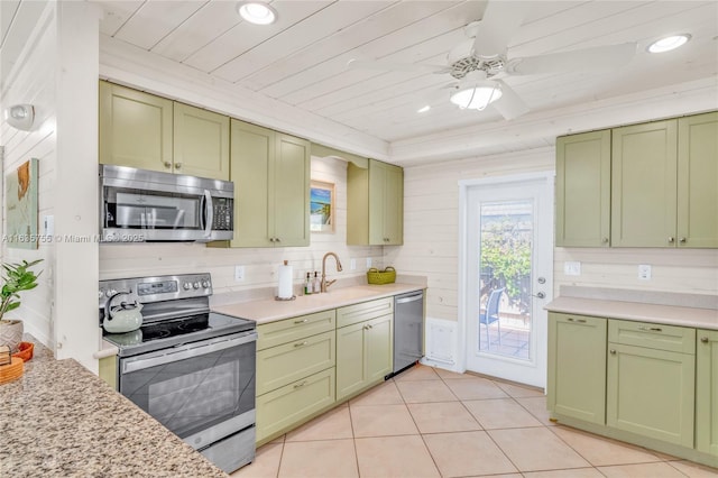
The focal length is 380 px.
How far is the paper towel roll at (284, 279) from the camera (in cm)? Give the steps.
Opposite edges: (285, 259), (285, 300)
Actual span: about 33.7 cm
Span in pixels = 300 - 259 = 41 px
Depth = focal length * actual span / span in pixels = 380 * 33.7 / 41 = 312.3 cm
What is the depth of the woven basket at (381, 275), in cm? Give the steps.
Opposite edges: (366, 277), (396, 274)
Actual span: about 34.3 cm
Span in pixels = sqrt((396 - 366)^2 + (277 - 274)^2) = 30 px
Depth = focal length * actual span / span in pixels = 380 * 34.3 / 30 = 434.5 cm
